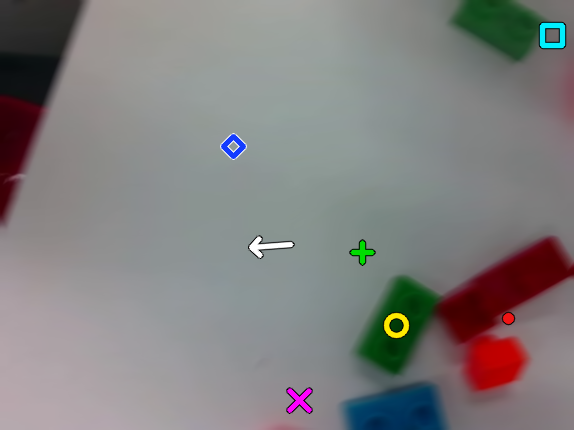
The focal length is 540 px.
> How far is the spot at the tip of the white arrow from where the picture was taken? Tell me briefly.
7.7 inches or so.
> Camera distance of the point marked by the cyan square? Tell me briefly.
About 8.7 inches from the camera.
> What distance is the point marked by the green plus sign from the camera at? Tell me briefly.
About 7.9 inches from the camera.
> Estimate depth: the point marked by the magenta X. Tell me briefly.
Depth: 7.4 inches.
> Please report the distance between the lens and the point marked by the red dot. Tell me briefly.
Close to 7.9 inches.
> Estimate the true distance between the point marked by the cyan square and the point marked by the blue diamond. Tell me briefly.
Roughly 5.4 inches.
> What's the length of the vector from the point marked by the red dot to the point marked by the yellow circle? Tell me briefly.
~1.8 inches
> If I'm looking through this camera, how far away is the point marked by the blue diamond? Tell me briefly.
It's roughly 7.9 inches from the lens.
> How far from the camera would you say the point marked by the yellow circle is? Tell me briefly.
It's about 7.4 inches away.
